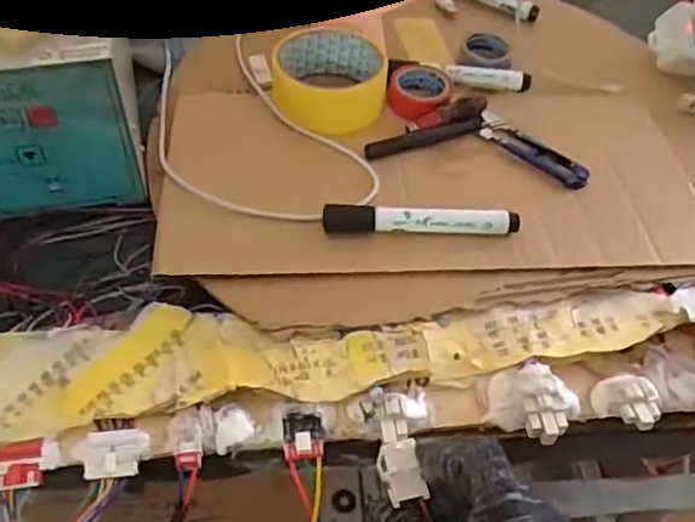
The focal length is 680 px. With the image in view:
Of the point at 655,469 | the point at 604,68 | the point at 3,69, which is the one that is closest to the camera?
the point at 3,69

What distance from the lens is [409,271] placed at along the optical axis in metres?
0.439

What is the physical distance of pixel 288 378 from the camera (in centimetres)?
39.4

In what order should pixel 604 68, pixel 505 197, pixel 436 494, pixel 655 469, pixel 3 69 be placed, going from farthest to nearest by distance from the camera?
pixel 655 469, pixel 604 68, pixel 505 197, pixel 3 69, pixel 436 494

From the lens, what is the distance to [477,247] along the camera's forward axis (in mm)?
452

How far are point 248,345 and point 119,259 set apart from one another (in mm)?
125

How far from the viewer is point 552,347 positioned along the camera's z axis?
411 millimetres

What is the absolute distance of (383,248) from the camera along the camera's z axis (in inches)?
17.58

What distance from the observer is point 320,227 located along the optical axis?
45.7 centimetres

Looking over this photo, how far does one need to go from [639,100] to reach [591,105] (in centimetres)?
4.3

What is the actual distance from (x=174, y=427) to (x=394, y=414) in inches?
4.78

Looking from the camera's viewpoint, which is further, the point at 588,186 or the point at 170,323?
the point at 588,186

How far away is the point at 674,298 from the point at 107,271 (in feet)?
1.235

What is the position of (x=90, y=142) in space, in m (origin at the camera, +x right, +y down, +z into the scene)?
(-0.167, -0.077, 0.442)

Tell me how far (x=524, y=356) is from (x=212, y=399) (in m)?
0.183

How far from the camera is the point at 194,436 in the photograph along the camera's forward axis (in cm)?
36.5

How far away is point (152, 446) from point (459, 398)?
17.4cm

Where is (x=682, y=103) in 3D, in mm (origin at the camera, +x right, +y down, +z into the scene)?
(285, -134, 582)

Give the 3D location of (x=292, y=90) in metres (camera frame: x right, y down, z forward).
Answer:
(-0.041, -0.128, 0.513)

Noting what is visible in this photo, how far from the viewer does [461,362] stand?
0.409 metres

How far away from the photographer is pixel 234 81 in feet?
1.838

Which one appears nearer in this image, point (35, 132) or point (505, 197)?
point (35, 132)

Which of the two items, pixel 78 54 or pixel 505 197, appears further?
pixel 505 197
